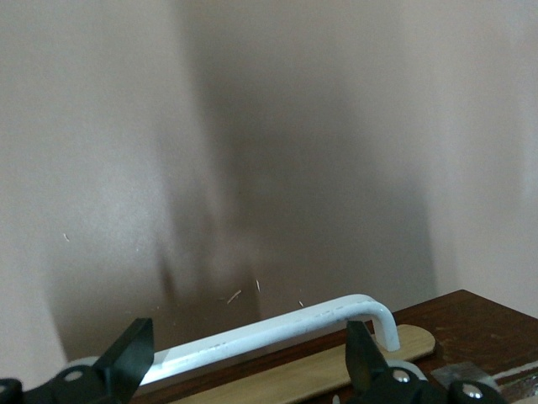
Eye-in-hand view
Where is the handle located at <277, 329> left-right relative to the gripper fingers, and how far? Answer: 13 mm right.
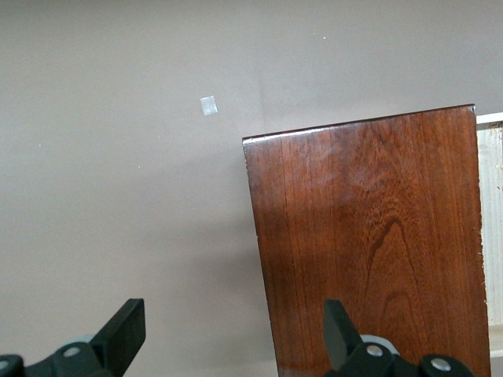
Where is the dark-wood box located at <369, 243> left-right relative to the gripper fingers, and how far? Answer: 142 mm right.
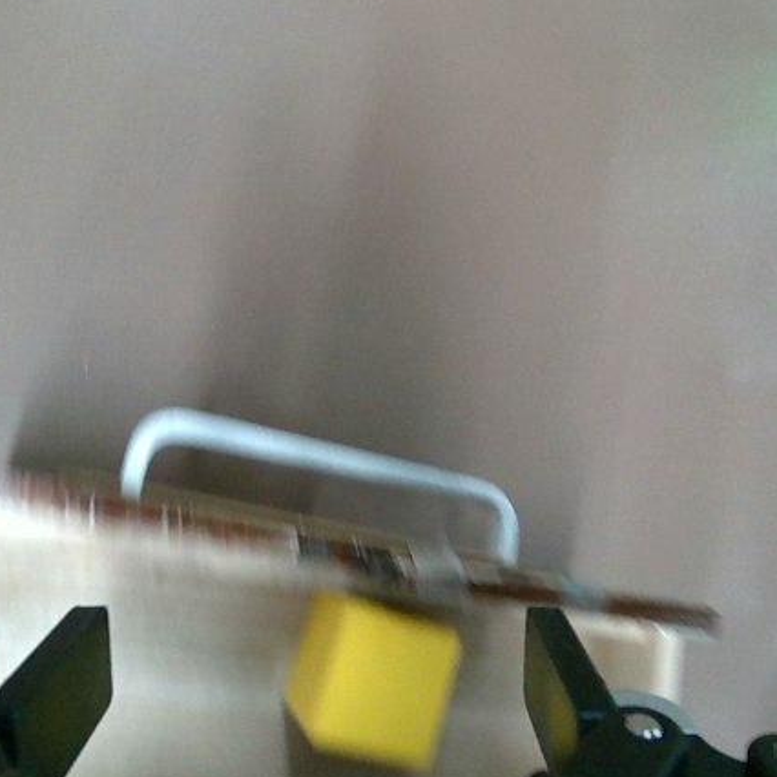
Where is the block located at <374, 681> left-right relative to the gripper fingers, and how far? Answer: 15 mm right.
